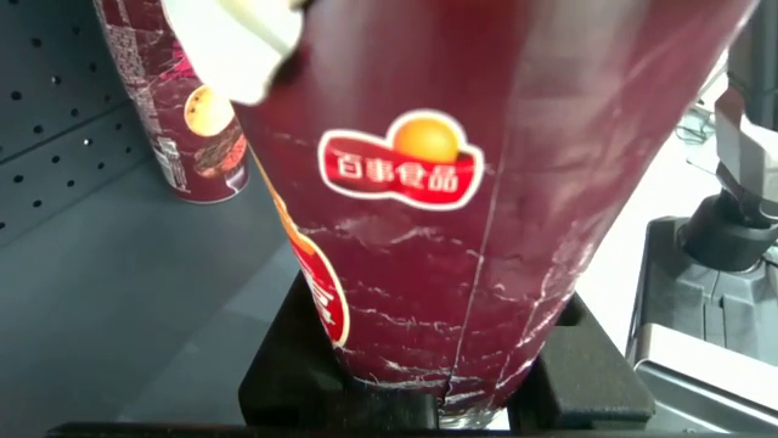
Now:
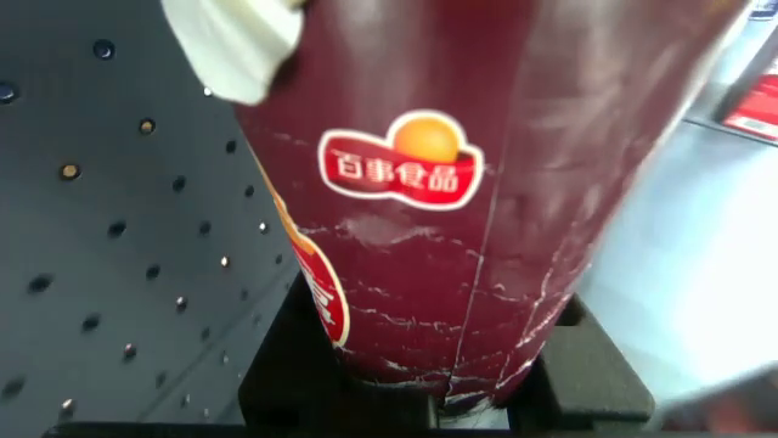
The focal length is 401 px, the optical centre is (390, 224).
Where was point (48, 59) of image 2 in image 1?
out of view
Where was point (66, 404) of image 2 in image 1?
out of view
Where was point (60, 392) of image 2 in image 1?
out of view
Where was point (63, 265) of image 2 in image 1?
out of view
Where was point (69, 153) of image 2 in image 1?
out of view
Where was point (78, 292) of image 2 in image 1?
out of view
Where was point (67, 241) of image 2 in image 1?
out of view
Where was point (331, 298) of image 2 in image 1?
on the gripper
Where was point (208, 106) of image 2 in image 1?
out of view
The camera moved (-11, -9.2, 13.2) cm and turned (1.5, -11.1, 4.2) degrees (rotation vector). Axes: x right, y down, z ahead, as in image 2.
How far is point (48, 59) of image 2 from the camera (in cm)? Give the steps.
Match in image 1: out of view, so can't triangulate
Depth by eye: about 8.6 cm
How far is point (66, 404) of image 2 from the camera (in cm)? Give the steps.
Match in image 1: out of view, so can't triangulate
Depth by eye: about 12.3 cm
